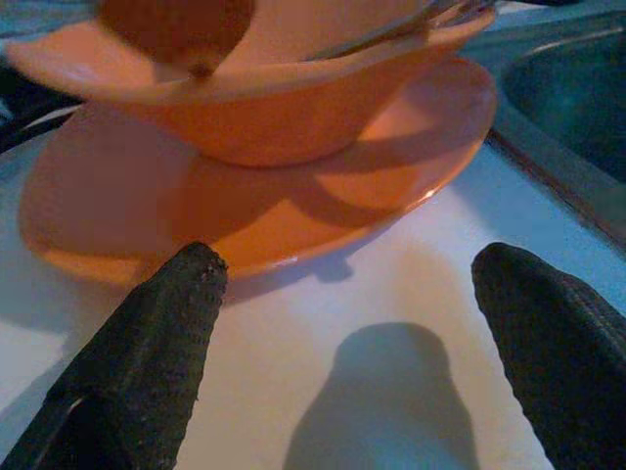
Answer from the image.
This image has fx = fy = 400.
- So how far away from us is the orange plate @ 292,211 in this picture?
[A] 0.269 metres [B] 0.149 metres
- B
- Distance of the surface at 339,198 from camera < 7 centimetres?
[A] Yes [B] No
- B
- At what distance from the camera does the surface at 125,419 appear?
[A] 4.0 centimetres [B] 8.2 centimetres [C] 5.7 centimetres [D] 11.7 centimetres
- C
